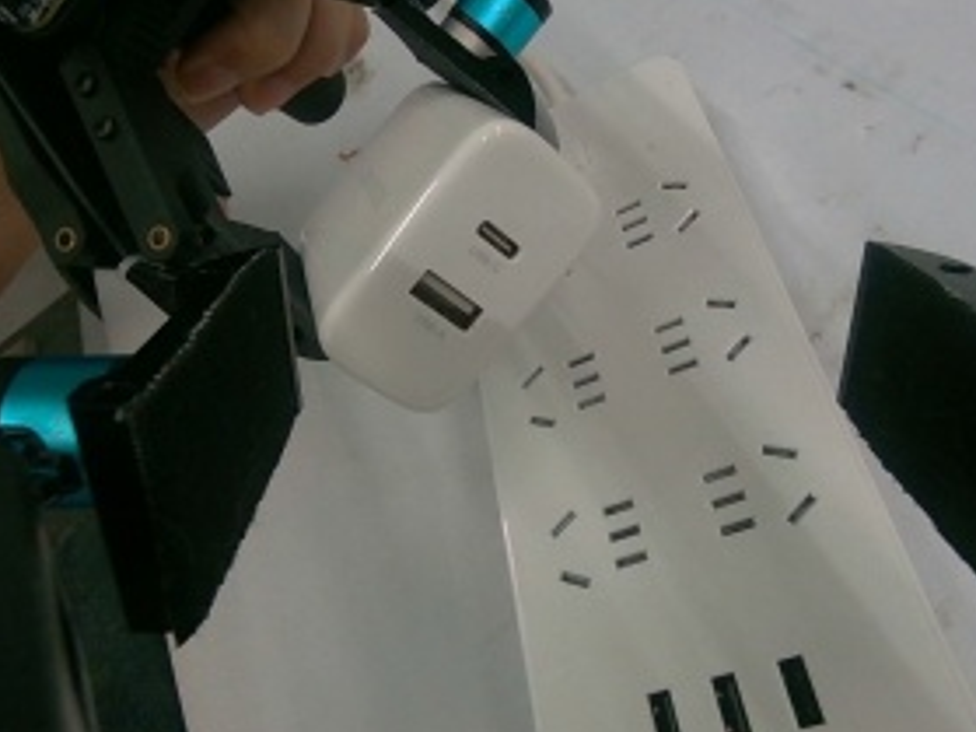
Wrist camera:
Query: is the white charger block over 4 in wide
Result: nope
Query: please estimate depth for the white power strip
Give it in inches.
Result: I'd estimate 6 in.
